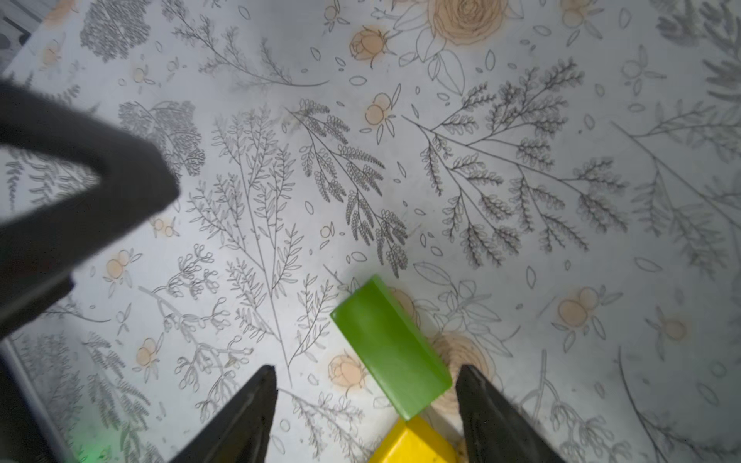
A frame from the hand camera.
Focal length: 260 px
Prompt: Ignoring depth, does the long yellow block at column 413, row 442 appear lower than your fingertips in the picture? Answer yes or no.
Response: yes

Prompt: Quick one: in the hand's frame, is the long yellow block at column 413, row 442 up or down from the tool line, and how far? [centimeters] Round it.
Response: 5 centimeters down

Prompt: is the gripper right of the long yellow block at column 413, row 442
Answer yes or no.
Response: no

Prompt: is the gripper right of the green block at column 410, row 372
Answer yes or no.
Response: no

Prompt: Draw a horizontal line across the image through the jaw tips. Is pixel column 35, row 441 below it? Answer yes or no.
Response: yes

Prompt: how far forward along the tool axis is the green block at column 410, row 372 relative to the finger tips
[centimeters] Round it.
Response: 2 centimeters

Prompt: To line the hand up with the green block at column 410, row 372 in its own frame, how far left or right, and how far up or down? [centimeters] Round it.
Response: 2 centimeters right, 2 centimeters down

